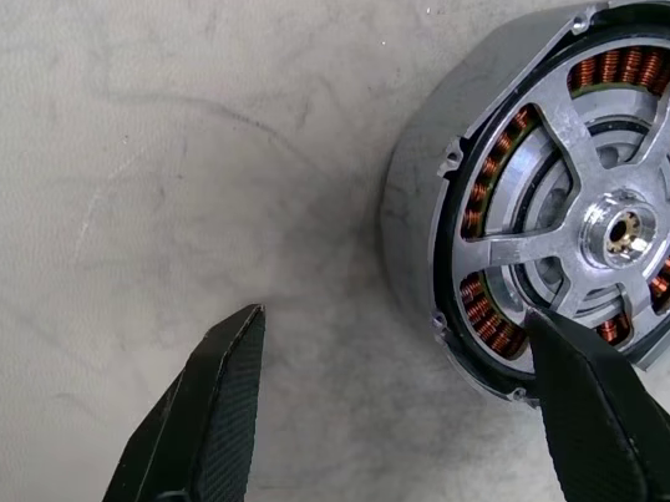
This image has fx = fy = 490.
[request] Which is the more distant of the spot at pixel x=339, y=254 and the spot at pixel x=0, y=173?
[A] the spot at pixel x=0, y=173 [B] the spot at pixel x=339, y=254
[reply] B
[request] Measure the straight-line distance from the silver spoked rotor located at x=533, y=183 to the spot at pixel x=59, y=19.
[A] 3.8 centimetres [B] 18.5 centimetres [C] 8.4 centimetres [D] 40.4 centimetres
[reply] C
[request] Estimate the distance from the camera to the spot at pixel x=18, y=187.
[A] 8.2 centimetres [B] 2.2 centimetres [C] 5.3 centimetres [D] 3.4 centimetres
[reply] A
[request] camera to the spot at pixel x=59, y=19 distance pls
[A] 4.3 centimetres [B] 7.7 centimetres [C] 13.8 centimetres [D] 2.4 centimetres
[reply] B
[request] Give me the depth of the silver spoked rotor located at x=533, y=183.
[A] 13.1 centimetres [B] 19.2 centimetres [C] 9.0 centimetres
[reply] C
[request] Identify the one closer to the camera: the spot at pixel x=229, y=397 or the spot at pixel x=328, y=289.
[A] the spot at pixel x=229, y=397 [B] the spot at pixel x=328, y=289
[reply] A
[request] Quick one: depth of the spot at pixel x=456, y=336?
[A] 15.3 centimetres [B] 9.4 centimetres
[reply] B
